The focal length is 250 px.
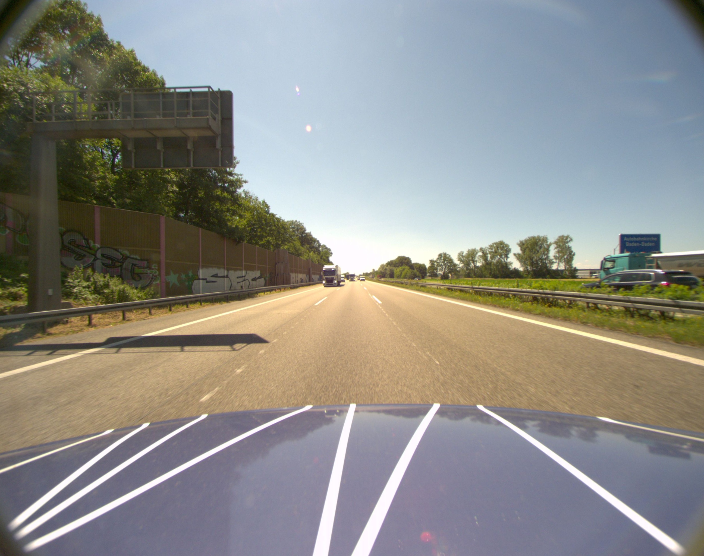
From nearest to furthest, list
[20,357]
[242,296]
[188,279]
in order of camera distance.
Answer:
[20,357], [188,279], [242,296]

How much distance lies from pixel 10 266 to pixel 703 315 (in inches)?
931

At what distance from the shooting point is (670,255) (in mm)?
15882

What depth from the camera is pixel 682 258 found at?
52.1ft

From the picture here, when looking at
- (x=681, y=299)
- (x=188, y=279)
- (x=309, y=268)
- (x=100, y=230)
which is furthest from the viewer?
(x=309, y=268)

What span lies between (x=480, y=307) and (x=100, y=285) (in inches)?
745

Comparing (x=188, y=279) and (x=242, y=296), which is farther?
(x=242, y=296)

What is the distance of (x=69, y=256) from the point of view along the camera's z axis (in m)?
13.6

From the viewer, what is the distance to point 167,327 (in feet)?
29.8

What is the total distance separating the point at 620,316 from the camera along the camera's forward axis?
8426 mm

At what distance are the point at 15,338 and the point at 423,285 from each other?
28241 millimetres

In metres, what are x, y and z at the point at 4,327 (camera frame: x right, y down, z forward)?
(-9.60, 1.27, 6.80)

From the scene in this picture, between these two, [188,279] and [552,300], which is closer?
[552,300]

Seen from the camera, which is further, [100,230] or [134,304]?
[100,230]

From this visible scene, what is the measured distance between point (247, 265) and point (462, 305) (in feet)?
82.0

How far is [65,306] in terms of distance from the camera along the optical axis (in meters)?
10.2

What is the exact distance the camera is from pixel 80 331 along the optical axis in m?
8.95

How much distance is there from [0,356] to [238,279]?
21.8 meters

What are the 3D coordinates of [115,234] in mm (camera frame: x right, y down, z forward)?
(-14288, -2760, 14876)

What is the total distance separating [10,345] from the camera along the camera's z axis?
7.07m

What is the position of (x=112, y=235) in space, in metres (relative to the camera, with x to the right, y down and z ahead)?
(-14.40, -2.69, 14.78)

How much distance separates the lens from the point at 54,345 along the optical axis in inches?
275

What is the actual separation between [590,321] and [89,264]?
76.4 ft
